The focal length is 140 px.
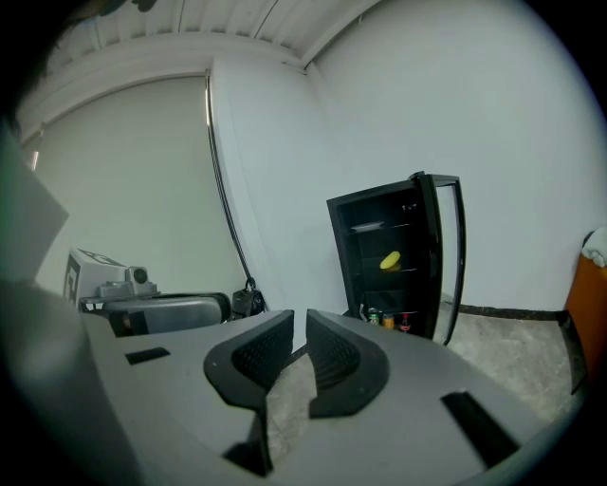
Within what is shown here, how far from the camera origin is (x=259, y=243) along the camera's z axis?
82.8cm

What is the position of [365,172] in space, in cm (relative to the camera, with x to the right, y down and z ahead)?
(52.5, -58.4, 110.0)

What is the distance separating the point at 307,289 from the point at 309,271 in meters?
0.132

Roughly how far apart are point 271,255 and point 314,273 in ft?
1.167

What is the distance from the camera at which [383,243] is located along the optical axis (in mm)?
784

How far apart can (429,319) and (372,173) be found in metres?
1.088

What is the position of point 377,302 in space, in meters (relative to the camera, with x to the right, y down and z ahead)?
(0.484, 0.408, 0.850)

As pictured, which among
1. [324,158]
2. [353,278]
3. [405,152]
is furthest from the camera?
[324,158]

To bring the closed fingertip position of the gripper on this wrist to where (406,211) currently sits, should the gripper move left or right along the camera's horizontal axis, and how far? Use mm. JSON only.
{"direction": "right", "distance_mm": 426}

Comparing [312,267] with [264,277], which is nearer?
[264,277]

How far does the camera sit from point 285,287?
0.914 meters

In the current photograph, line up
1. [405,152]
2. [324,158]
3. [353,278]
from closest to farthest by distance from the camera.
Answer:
[353,278] < [405,152] < [324,158]

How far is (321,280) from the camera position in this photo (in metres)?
1.072

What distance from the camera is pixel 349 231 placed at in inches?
27.41

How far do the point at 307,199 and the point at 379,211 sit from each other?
52.6 cm

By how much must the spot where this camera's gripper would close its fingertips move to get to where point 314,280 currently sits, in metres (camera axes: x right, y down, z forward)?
(0.084, 0.240, 0.928)

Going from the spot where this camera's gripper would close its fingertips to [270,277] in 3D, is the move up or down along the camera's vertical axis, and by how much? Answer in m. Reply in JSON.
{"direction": "down", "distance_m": 0.175}

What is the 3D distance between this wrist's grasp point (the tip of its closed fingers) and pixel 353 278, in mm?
617

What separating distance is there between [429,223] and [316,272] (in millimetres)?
787

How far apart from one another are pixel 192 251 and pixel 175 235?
0.487 ft

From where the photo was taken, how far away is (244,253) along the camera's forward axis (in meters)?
0.892

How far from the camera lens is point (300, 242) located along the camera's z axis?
3.211 ft

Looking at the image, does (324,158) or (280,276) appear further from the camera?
(324,158)

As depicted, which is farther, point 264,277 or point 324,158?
point 324,158

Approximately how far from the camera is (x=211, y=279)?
874mm

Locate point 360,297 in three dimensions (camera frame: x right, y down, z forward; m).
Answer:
(0.321, 0.321, 0.748)

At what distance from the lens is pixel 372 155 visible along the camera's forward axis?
3.314 feet
